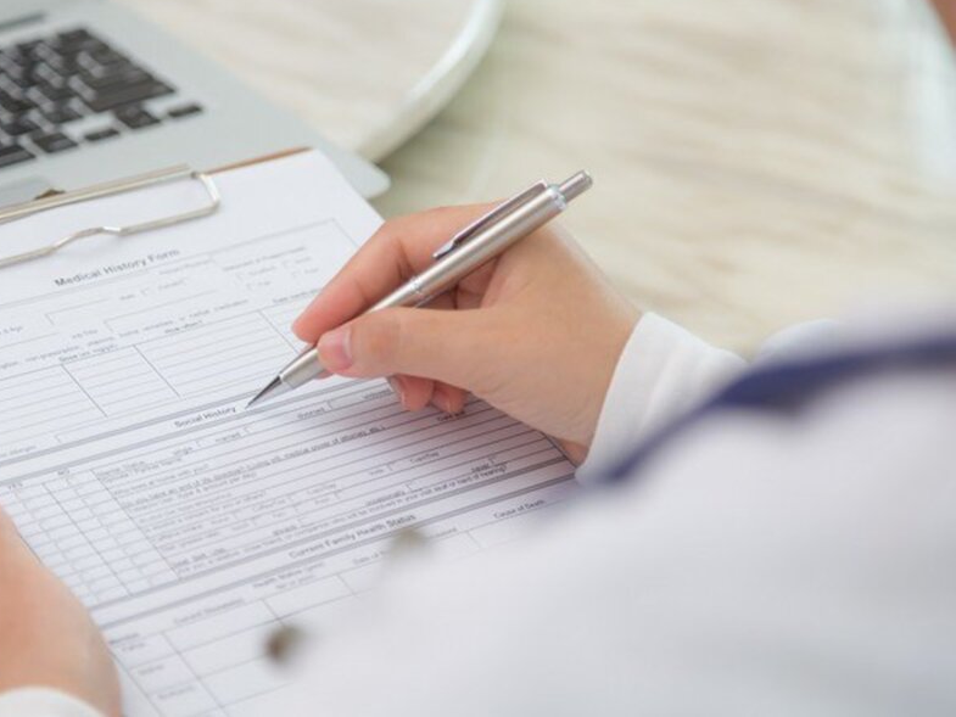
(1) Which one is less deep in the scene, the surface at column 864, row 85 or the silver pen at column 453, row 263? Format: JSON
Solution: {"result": "silver pen at column 453, row 263"}
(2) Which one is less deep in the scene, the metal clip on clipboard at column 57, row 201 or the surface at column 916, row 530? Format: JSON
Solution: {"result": "surface at column 916, row 530"}
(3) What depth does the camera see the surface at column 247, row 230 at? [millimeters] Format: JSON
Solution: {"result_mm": 1131}
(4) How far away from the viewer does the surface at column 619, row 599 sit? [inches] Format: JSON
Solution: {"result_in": 28.5}
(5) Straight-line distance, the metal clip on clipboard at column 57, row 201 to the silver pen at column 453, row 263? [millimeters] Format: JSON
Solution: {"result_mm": 186}
